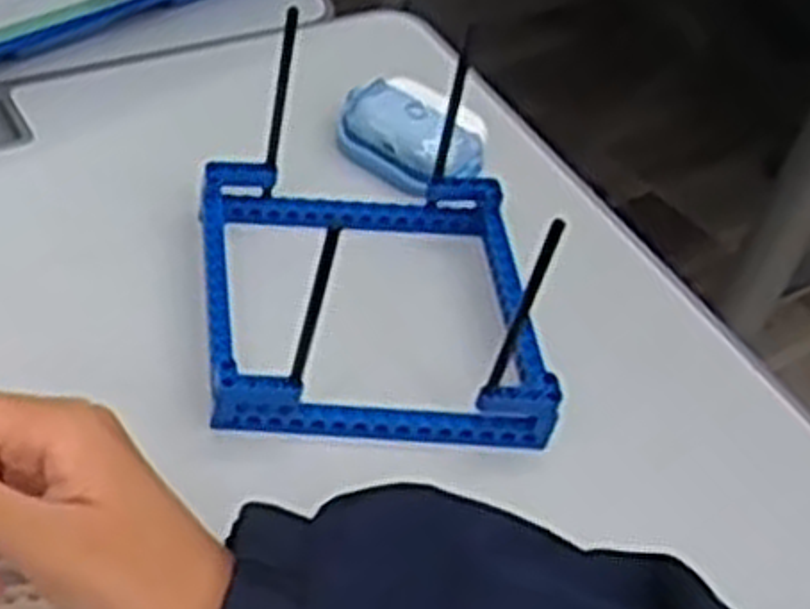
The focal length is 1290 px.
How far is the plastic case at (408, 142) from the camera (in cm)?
58.7
